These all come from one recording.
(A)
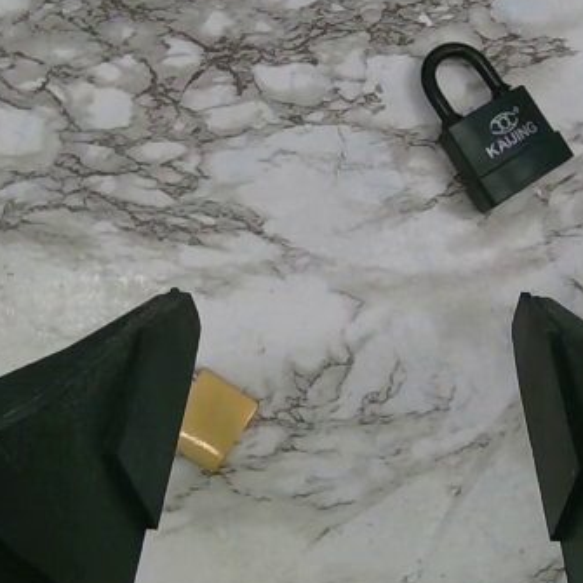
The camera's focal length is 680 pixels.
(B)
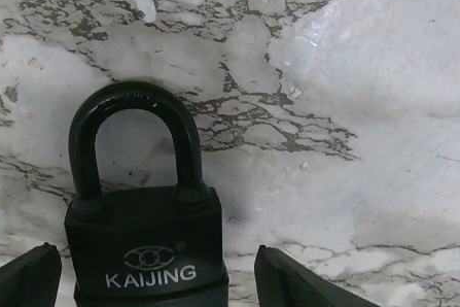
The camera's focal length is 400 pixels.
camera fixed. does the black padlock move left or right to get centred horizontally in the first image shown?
left
